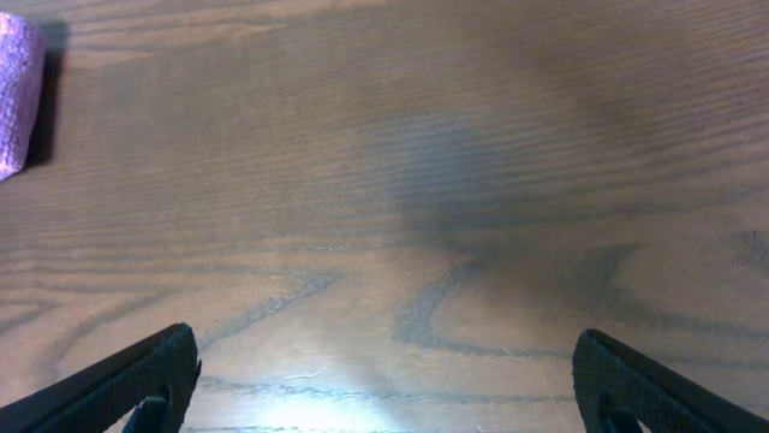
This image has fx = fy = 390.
How far above or below the gripper's pointing line is the purple cloth at (22, 43) in the wrist camera image?
(A) up: 67 mm
(B) down: 67 mm
A

Left or right of the claw is the purple cloth at (22, 43)?
(A) left
(B) right
A

What distance along the pointing axis separates the jaws from the purple cloth at (22, 43)?
(A) 807 mm
(B) 129 mm
(C) 238 mm
(D) 438 mm
C

